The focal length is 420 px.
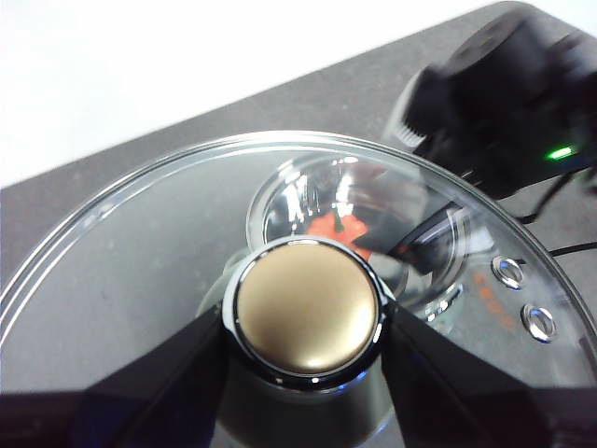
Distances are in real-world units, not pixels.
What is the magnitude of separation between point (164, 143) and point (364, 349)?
2.408ft

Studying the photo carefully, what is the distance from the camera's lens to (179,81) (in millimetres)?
734

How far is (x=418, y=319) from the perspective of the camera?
11.2cm

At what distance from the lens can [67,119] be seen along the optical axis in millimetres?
677

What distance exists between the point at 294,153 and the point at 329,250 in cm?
9.9

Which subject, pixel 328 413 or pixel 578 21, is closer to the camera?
pixel 328 413

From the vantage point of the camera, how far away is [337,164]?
0.683ft

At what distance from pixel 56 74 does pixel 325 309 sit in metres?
0.678

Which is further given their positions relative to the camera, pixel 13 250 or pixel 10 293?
pixel 13 250

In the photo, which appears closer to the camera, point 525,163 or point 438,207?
point 438,207

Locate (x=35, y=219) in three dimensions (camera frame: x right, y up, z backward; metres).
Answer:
(-0.419, 0.007, -0.662)

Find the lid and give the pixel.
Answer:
[141,253]

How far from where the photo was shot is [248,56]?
0.772 metres

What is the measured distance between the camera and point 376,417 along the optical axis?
4.62 inches

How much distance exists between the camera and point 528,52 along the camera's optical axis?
9.30 inches

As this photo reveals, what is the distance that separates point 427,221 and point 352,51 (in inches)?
30.59

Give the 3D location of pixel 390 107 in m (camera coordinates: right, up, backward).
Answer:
(0.157, 0.216, -0.784)

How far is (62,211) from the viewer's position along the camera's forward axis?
670 mm
